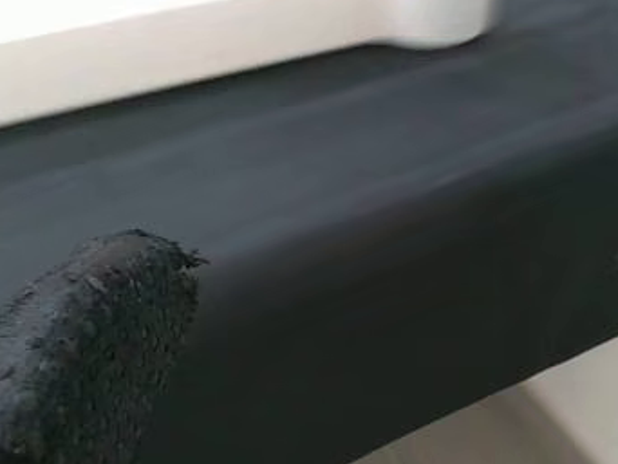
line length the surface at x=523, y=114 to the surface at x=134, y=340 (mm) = 226
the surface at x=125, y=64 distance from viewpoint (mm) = 286
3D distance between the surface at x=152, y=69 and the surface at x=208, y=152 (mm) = 50
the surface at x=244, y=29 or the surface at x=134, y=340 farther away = surface at x=244, y=29
